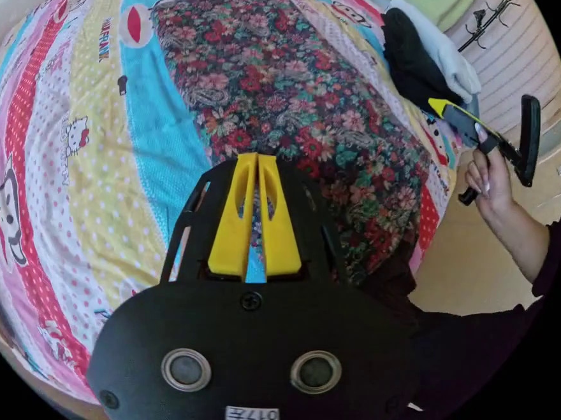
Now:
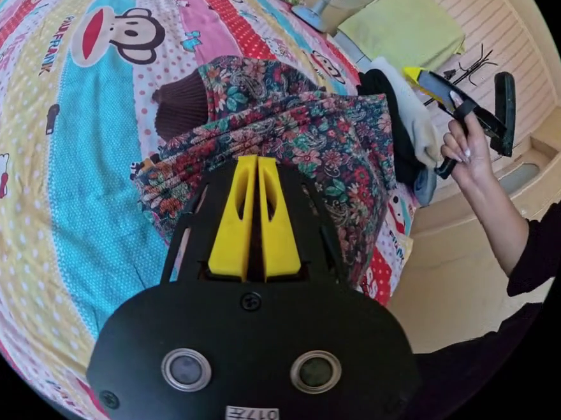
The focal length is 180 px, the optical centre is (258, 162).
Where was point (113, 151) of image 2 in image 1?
[178, 95]
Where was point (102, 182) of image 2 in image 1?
[174, 115]
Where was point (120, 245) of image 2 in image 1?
[191, 153]
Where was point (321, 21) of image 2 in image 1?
out of view
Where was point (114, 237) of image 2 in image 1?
[186, 148]
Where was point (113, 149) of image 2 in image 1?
[179, 94]
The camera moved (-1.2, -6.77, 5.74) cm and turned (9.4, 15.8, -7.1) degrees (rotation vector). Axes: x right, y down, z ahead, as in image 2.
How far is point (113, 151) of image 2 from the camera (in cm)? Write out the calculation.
Same point in image 1: (178, 95)
Lens distortion: too large to triangulate
Estimated depth ≈ 15.9 cm
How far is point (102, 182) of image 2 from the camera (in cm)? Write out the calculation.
Same point in image 1: (174, 115)
Lens distortion: too large to triangulate
Estimated depth ≈ 14.2 cm
